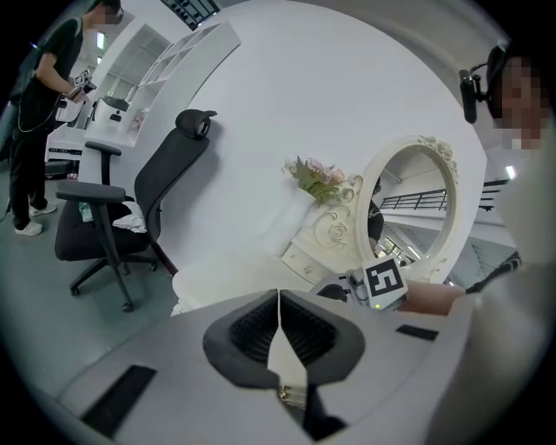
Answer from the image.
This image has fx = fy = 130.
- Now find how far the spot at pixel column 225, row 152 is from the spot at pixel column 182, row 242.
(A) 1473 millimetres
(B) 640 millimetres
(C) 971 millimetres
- B
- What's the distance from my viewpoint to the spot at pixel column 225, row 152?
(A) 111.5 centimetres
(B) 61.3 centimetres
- B
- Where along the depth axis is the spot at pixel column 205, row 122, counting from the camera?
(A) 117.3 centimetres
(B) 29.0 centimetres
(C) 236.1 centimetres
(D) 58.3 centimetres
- D
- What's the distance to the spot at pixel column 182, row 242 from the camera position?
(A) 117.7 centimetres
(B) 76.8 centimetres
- B
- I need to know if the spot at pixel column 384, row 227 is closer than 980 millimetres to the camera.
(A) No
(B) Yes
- B
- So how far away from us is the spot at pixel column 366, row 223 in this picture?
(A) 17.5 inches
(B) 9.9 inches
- A
